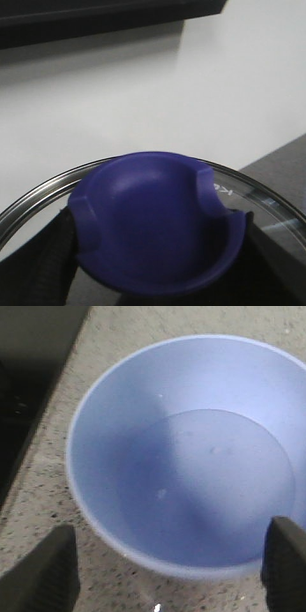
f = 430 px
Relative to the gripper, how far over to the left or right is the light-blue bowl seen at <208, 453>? Right by 2.6 cm.
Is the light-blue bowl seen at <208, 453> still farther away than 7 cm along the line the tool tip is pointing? Yep.
